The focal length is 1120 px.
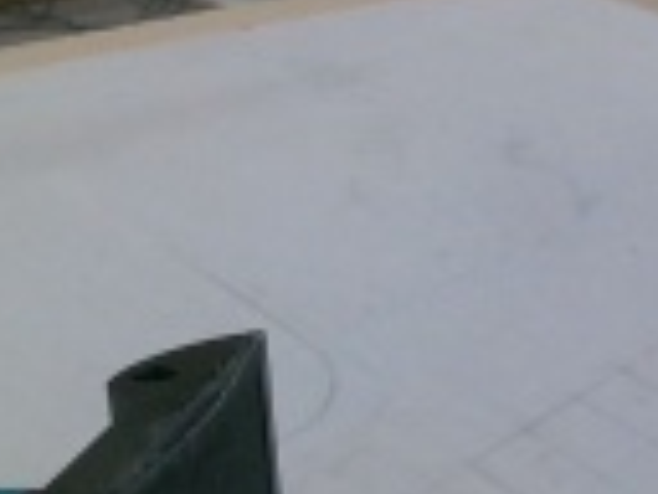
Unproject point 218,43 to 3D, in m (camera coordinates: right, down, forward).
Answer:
(-0.042, -0.082, 0.488)

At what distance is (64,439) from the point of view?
0.26 meters

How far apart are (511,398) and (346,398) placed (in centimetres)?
4.1

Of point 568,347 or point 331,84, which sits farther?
point 331,84

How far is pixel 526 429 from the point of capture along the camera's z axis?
0.868ft

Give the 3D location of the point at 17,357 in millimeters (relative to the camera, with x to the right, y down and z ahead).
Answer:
(-73, 28, 291)

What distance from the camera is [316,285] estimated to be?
322mm

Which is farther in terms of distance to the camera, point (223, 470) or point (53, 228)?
point (53, 228)

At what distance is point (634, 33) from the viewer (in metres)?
0.54

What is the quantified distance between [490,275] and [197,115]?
142 millimetres

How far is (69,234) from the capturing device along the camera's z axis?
0.34 m

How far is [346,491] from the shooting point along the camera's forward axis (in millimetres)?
247

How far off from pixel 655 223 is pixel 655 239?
0.01m

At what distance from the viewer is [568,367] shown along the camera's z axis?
0.29 metres

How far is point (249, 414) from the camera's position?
0.318 ft

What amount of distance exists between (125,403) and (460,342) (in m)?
0.21

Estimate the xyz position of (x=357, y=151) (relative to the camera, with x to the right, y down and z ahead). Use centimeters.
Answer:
(1.1, -3.3, 40.1)

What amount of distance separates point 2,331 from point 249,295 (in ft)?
0.20

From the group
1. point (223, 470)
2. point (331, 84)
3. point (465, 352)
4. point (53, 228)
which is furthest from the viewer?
point (331, 84)

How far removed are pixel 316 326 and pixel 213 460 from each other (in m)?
0.22

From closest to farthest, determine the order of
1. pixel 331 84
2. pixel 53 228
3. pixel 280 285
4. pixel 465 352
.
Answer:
pixel 465 352 → pixel 280 285 → pixel 53 228 → pixel 331 84

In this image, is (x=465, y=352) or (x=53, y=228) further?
(x=53, y=228)

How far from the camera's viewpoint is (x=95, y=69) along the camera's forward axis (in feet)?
1.50
